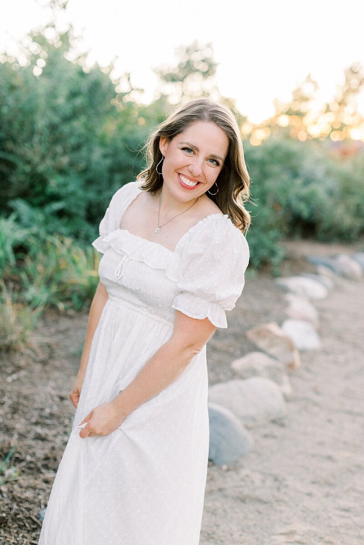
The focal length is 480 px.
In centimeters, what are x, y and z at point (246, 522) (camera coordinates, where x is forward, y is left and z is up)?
(279, -37, -145)

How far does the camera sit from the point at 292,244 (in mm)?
11516

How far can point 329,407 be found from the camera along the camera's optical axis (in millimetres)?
4355

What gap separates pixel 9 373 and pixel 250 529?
210 cm

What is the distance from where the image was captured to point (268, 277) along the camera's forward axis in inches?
327

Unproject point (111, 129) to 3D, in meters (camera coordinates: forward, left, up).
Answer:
(7.69, 1.13, 2.29)

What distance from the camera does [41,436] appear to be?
307 cm

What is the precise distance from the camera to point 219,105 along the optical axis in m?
1.74

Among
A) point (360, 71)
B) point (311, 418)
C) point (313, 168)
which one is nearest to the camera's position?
point (311, 418)

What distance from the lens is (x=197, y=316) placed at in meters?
1.53

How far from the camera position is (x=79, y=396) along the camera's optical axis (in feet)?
6.84

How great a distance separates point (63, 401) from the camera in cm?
352

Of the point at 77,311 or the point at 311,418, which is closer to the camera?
the point at 311,418

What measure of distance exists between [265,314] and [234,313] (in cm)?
48

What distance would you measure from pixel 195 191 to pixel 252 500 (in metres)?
2.16

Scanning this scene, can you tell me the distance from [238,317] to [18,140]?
3521 mm

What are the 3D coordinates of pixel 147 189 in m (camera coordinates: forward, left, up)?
(2.04, 0.15, 0.35)

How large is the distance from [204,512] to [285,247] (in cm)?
822

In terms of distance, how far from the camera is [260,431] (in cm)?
382

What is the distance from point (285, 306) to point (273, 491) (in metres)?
3.92

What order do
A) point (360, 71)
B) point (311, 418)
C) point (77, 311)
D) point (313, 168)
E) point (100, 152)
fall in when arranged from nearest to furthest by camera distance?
point (311, 418)
point (77, 311)
point (100, 152)
point (313, 168)
point (360, 71)

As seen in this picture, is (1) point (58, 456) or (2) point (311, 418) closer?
(1) point (58, 456)

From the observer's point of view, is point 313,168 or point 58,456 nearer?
point 58,456
